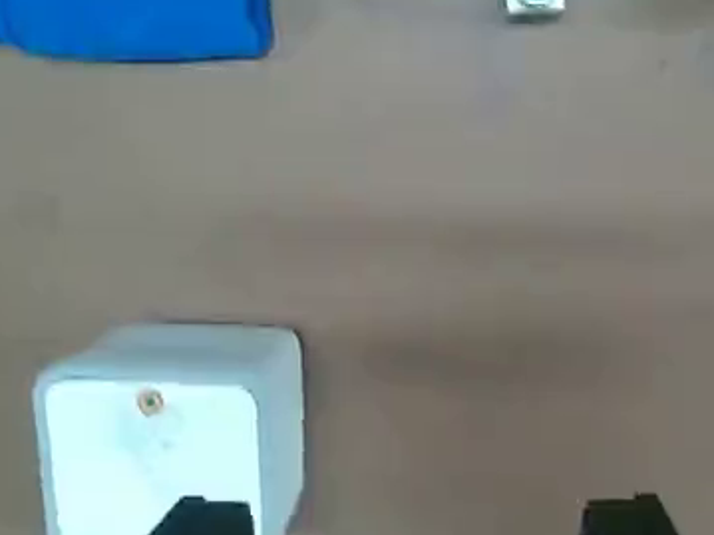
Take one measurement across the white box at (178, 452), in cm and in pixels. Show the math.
True size ≈ 17.4 cm
Edge pixels: (38, 452), (303, 452)
Apparent size = 303 - 38 = 265 px
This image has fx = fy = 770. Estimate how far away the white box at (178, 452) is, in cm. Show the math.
Depth = focal length * true size / apparent size = 770 * 17.4 / 265 = 50.6 cm
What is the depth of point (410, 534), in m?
0.628
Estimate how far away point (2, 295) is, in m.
0.583
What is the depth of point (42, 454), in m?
0.492
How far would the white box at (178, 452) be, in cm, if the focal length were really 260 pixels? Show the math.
Depth = focal length * true size / apparent size = 260 * 17.4 / 265 = 17.1 cm
